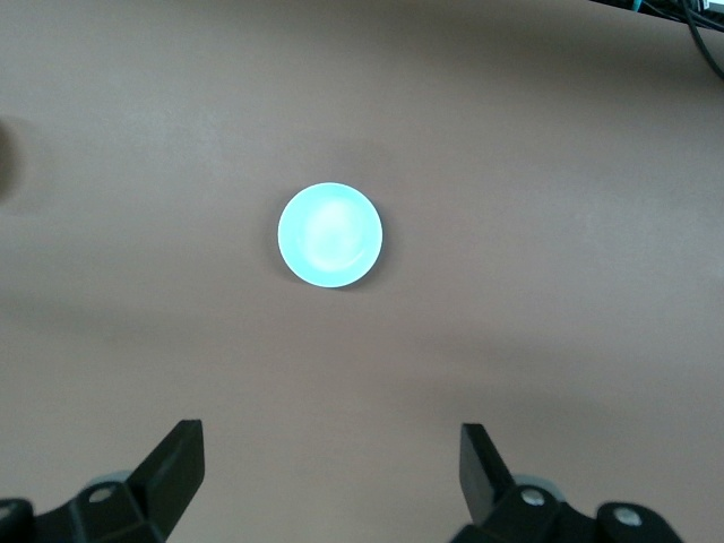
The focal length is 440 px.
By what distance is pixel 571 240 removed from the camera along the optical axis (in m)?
0.551

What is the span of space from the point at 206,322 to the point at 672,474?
651 millimetres

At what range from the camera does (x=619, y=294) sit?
55.8 centimetres

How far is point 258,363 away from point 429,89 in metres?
0.405

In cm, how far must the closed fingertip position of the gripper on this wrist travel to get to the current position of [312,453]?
45.7

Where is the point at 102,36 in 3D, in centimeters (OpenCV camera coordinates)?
(-31.8, -28.6, 52.4)

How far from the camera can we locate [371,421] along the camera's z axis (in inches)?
22.63

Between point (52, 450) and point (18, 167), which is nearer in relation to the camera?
point (18, 167)

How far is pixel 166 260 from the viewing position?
55.3 centimetres

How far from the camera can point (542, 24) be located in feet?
1.718

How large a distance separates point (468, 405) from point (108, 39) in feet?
2.104

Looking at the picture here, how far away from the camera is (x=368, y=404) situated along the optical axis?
572 mm

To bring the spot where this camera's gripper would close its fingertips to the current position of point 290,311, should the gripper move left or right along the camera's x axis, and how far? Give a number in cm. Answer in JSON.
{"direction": "left", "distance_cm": 8.5}

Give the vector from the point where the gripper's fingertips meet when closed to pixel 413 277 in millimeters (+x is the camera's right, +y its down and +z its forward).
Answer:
(72, -54, 392)

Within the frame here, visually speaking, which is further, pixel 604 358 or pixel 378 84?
pixel 604 358

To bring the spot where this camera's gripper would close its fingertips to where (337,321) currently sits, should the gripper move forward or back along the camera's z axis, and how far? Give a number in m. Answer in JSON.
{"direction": "forward", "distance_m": 0.398}

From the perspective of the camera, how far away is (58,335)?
0.563 meters

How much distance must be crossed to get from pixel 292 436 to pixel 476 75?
0.514 meters

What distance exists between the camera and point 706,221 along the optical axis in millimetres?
549

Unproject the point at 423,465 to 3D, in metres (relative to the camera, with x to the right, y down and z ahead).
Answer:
(0.078, 0.256, 0.581)

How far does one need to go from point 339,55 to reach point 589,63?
12.00 inches

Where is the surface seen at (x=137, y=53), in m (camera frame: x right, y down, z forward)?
(-0.276, -0.267, 0.527)

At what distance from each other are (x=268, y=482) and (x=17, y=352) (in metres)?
0.370

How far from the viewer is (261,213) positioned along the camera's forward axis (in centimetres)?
54.7

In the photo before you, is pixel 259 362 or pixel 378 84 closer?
pixel 378 84
